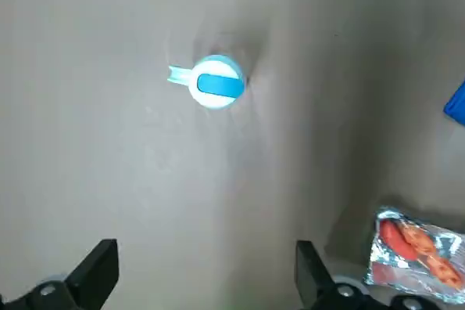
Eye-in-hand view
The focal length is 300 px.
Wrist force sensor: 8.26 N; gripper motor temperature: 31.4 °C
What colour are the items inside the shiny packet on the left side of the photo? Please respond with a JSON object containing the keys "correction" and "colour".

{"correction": "The shiny packet is on the right side of the photo, not the left.", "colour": "red and orange"}

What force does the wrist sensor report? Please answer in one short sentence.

The wrist sensor reports a force of 8.26 N.

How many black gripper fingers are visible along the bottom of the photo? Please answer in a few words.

Two gripper fingers.

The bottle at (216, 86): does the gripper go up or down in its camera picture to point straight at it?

up

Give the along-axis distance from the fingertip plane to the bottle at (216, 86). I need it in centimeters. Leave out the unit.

20.6

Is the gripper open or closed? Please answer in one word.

Open

